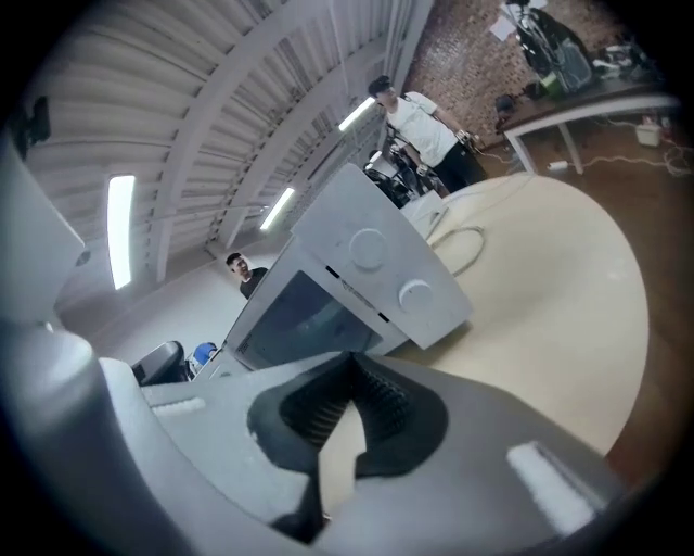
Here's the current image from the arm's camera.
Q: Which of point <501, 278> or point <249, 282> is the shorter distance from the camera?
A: point <501, 278>
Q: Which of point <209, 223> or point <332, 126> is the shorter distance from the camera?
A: point <209, 223>
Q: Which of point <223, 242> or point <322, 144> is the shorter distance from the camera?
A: point <223, 242>
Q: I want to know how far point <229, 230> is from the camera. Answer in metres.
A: 2.70
